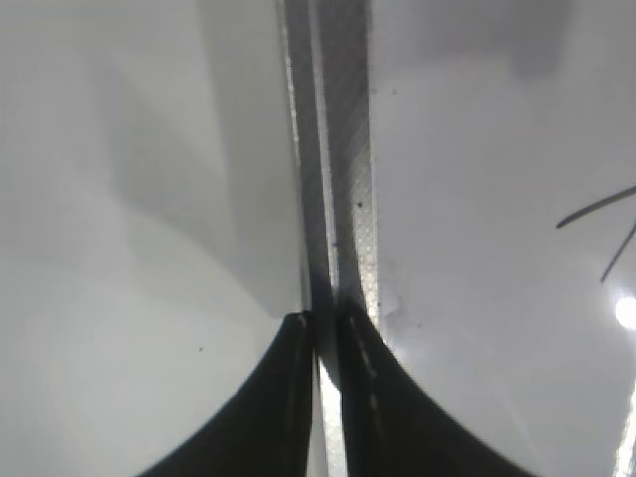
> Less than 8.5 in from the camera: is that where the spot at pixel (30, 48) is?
yes
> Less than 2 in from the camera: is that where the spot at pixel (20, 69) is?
no
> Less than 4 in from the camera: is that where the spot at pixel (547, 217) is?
no
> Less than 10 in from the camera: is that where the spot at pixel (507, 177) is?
yes
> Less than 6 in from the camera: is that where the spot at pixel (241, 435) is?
yes
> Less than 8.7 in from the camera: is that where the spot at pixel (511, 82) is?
yes
